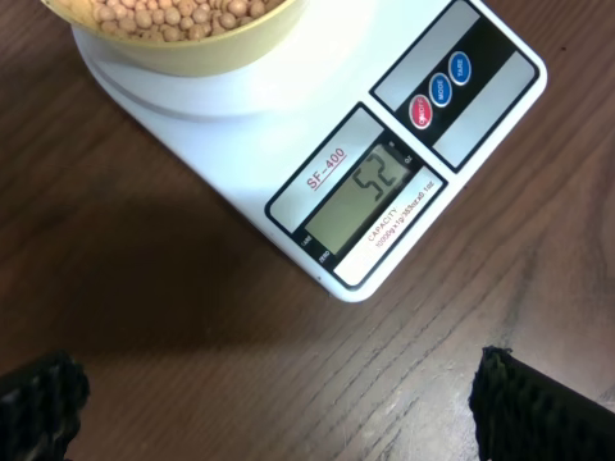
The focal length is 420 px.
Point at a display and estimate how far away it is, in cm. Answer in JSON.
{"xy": [377, 178], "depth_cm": 18.7}
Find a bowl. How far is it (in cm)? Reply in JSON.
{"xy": [206, 56], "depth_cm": 14.9}
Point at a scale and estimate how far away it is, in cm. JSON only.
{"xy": [340, 135], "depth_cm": 18.7}
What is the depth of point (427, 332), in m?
0.194
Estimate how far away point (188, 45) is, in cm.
13.3
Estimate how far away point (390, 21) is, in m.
0.193
